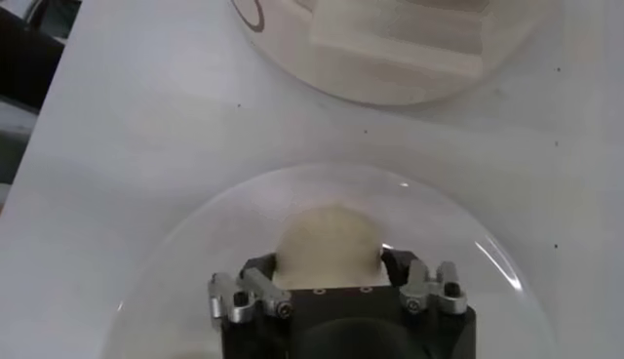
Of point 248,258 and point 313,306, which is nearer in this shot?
point 313,306

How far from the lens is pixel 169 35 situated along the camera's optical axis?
0.28 meters

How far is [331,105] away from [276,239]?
0.13m

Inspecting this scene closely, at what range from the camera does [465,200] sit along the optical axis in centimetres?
27.9

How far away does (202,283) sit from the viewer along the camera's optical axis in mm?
238

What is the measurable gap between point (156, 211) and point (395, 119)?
0.710 feet

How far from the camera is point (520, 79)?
12.19 inches

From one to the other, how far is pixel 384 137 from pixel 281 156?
0.305 feet

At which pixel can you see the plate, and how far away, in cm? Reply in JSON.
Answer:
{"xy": [195, 263], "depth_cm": 23.6}

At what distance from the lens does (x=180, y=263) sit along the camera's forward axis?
23.3 centimetres

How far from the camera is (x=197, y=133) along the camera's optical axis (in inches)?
10.61

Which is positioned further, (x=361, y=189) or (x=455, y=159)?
(x=455, y=159)

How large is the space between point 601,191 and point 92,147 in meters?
0.45

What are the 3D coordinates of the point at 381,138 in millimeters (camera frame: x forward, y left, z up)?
(284, -59, 42)

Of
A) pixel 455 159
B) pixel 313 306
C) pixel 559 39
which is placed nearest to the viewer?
pixel 313 306

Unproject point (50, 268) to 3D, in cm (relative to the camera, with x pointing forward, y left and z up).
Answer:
(23.6, 19.7, -6.2)

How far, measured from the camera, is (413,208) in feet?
0.84

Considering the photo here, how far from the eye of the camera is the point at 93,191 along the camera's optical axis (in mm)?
251
